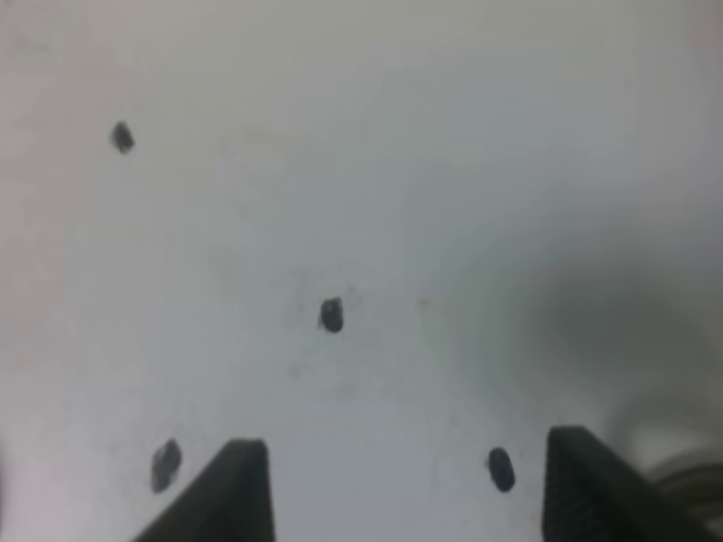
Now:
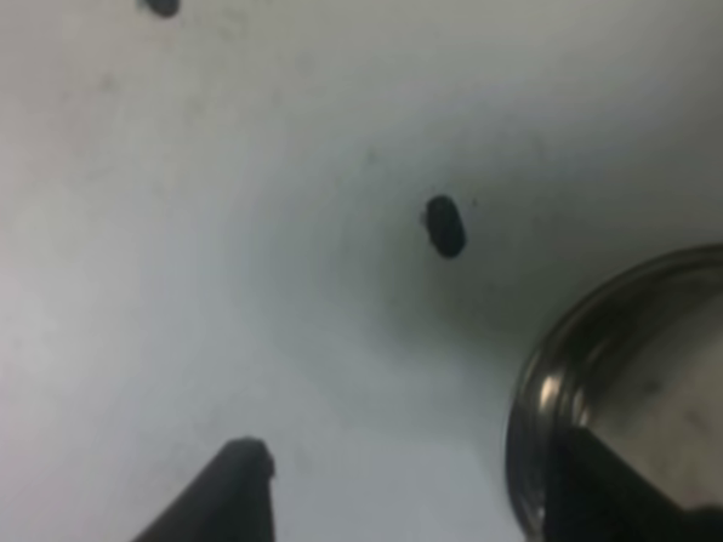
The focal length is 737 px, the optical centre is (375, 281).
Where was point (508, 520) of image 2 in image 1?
out of view
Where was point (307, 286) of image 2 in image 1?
[405, 506]
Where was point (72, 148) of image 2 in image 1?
[262, 406]
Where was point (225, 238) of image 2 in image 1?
[352, 469]
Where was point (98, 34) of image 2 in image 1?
[288, 338]
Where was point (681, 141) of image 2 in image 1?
[660, 417]
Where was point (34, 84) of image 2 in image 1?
[245, 366]
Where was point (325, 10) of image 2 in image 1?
[426, 327]
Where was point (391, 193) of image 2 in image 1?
[465, 443]
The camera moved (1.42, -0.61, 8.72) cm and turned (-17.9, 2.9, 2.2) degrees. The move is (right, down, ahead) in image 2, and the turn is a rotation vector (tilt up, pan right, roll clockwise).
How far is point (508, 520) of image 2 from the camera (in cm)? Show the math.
Match in image 1: out of view, so can't triangulate
Estimated depth ≈ 18.6 cm
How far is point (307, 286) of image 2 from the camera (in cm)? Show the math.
Match in image 1: (405, 506)
Lens distortion: small
With the camera's turn undone = (405, 506) rotated by (17.9, -2.9, -2.2) degrees = (371, 268)
Shift in x = 371 - 307 = 64 px
Pixels from centre = 371 - 375 = -4 px
Depth = (focal length · move right - pixels from centre · move ahead) / shift = (737 · 1.42 - (-4) · 8.72) / 64 = (1046.54 - (-34.88)) / 64 = 1081.42 / 64 = 16.9 cm
